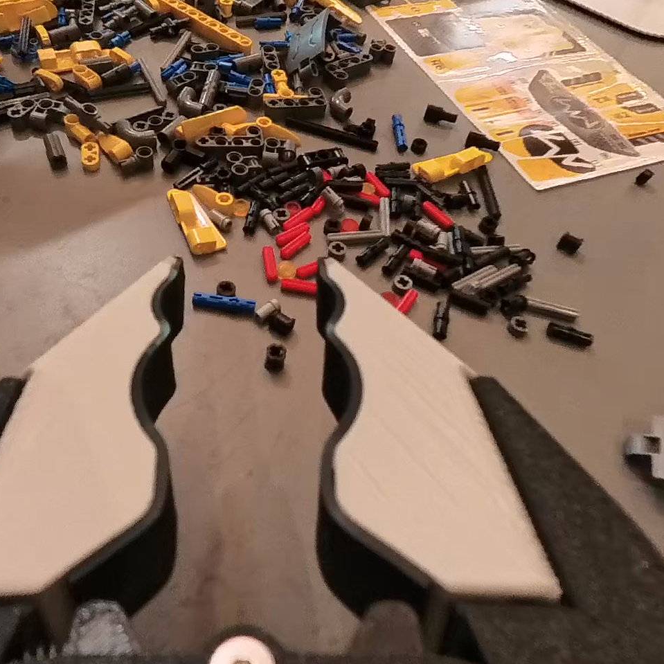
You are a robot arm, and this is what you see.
Between the spot at pixel (328,545) and the spot at pixel (186,290), the object deeper in the scene is the spot at pixel (186,290).
The straight-line distance between the spot at pixel (328,545) and the spot at pixel (142,213) is 18.7 cm.
In camera coordinates, the spot at pixel (142,213) has a depth of 22.6 cm.
The range offset of the spot at pixel (579,191) beyond the spot at pixel (117,152) is 5.9 cm.
As far as I can tell, the spot at pixel (418,147) is 28.1 cm from the camera.
Measured from the camera, the spot at pixel (654,167) is 31.3 cm away.
